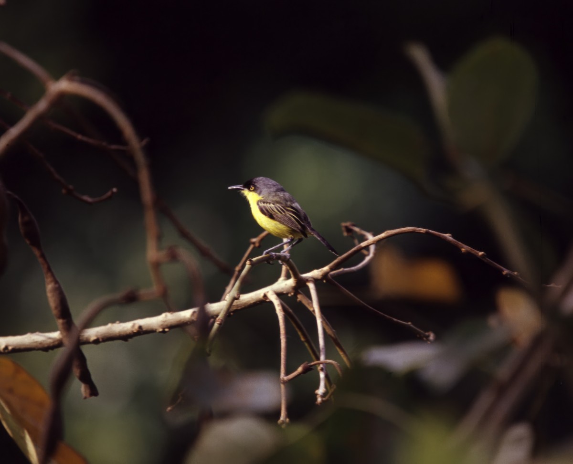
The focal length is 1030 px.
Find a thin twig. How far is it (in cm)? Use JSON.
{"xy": [54, 296], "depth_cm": 63.8}
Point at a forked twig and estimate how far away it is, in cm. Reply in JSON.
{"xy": [283, 354], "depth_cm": 59.1}
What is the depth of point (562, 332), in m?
0.450
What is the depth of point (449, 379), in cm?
46.0
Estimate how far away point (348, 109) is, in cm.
55.4
